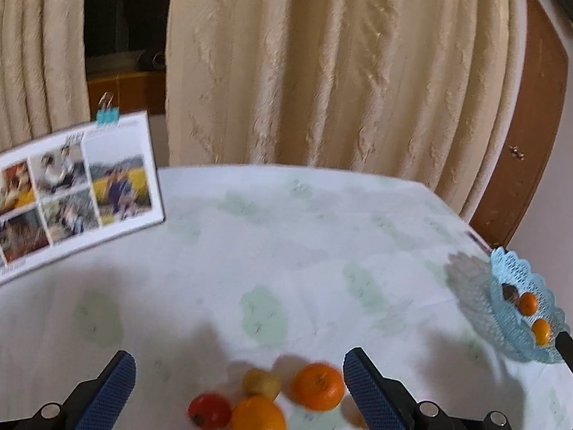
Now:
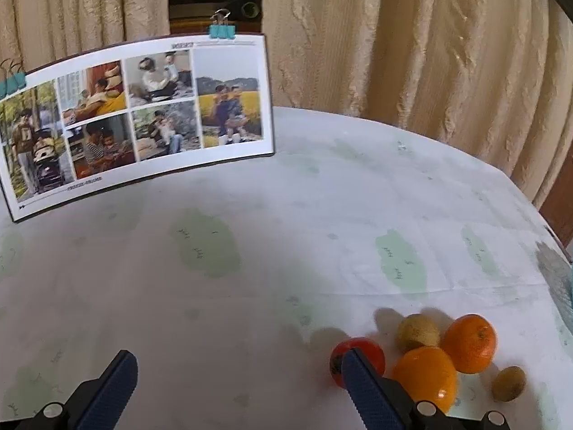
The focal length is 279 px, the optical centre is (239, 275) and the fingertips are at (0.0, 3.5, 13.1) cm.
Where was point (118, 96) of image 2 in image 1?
[28, 192]
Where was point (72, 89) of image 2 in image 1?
out of view
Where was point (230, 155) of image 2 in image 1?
[125, 228]
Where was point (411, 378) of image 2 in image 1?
[238, 423]
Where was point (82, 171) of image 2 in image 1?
[10, 257]
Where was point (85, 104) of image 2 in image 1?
[4, 202]
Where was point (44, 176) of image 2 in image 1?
out of view
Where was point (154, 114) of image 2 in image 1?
[58, 204]
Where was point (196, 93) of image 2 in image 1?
[90, 180]
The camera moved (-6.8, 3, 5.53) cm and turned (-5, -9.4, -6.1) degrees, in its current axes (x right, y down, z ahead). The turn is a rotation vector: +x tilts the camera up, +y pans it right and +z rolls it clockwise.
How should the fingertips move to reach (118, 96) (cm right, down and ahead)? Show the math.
Match in image 1: (28, 192)
Lens distortion: too large to triangulate
Estimated depth ≈ 20.0 cm
Right of the camera ≈ -11.1 cm
Down from the camera ≈ -16.4 cm
From the fingertips = (right, down, depth) - fingertips = (-11.1, -16.4, 20.0) - (0.0, 3.5, 13.1) = (-11.1, -19.9, 6.9) cm
Between the fingers? no
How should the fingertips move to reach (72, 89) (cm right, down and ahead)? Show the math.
Match in image 1: out of view, so can't triangulate
Estimated depth ≈ 17.8 cm
Right of the camera ≈ -15.3 cm
Down from the camera ≈ -16.9 cm
From the fingertips = (right, down, depth) - fingertips = (-15.3, -16.9, 17.8) - (0.0, 3.5, 13.1) = (-15.3, -20.4, 4.7) cm
Between the fingers? no
